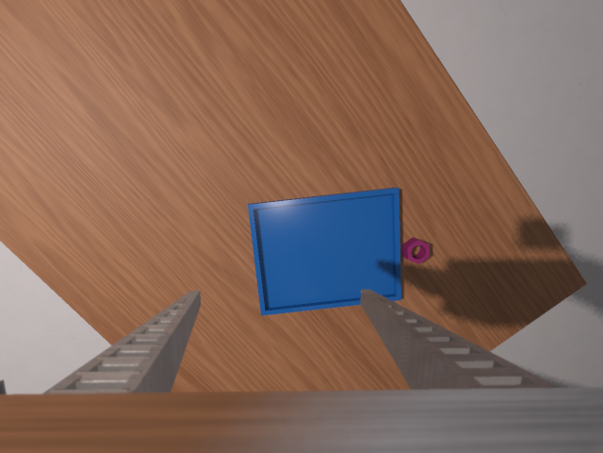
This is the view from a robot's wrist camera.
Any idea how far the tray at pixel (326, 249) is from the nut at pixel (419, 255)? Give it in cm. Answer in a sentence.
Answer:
It comes to 11.1 centimetres.
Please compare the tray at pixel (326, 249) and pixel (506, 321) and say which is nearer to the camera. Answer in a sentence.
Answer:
The tray at pixel (326, 249) is nearer the lens.
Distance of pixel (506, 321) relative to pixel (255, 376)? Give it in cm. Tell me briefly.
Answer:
Estimated: 32.8 centimetres.
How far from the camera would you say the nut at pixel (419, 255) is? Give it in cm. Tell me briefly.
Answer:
Approximately 38.3 centimetres.
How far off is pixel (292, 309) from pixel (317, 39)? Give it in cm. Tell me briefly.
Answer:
30.0 centimetres or so.
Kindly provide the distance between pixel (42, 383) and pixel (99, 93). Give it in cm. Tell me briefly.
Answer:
Approximately 124.3 centimetres.
